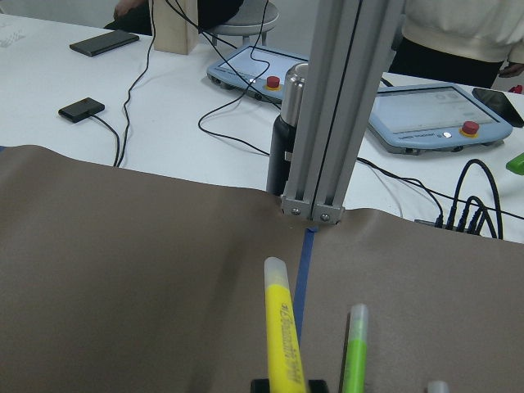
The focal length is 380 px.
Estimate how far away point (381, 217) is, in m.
0.435
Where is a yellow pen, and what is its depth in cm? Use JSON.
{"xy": [282, 328], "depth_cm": 17.7}
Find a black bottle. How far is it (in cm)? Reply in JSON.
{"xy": [285, 139], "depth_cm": 42.2}
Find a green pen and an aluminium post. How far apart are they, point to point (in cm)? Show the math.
Green pen: pixel (354, 351), depth: about 30.6 cm
Aluminium post: pixel (327, 123), depth: about 35.6 cm
Gap across the image: about 19.4 cm
Depth gap = 35.6 - 30.6 = 5.0 cm
Total distance = sqrt(gap across the image^2 + depth gap^2) = sqrt(19.4^2 + 5.0^2) = 20.0 cm
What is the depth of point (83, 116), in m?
0.724
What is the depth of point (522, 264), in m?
0.403
